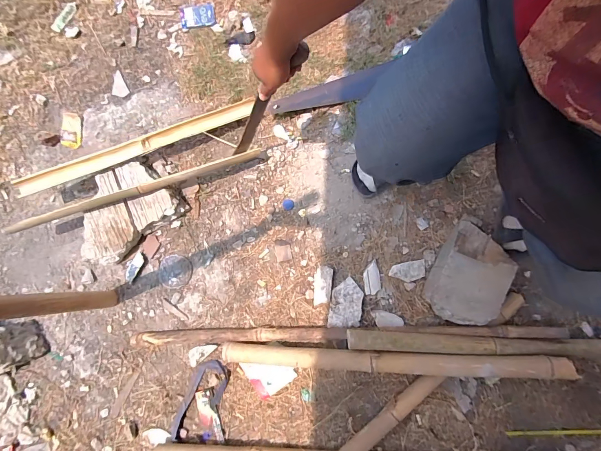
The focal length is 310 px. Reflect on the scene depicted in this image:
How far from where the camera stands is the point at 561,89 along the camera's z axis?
0.926 feet

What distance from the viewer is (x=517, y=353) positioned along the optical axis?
0.709m

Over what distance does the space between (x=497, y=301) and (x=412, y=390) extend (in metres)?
0.283

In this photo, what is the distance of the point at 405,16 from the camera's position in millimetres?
957

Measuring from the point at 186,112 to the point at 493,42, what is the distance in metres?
0.826

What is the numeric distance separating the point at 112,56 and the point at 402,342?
3.891 ft

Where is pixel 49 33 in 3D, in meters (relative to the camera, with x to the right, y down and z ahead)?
(-0.798, -0.612, 1.001)

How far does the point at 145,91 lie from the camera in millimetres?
962

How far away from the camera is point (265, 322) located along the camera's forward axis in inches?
32.39

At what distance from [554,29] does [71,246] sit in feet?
3.569

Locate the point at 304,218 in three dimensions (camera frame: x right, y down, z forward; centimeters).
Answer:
(1.1, -2.0, 86.9)

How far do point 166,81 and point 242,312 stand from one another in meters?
0.735

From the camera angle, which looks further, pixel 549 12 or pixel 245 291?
pixel 245 291

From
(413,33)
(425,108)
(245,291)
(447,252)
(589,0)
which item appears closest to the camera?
(589,0)

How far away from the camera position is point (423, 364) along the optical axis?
71.1cm

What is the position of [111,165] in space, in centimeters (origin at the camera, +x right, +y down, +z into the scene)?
(-51.0, -16.2, 85.1)

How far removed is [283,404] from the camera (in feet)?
2.573

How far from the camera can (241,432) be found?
0.778m

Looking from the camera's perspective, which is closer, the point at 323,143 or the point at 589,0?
the point at 589,0

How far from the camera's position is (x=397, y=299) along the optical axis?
0.815 meters

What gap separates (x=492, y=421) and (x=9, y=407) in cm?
121.3

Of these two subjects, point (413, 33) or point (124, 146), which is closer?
point (124, 146)

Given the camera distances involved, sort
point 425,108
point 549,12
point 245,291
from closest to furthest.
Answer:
point 549,12 → point 425,108 → point 245,291
